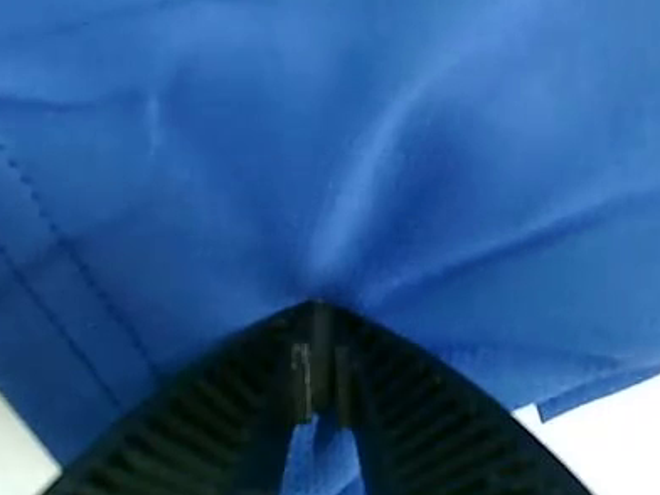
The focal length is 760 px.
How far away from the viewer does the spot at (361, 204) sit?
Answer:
123mm
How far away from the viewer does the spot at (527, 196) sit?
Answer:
126mm
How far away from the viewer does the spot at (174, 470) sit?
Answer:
92mm
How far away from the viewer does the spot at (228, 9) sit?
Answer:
108mm
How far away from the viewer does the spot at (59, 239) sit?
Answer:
118mm
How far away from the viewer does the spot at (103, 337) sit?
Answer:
122mm
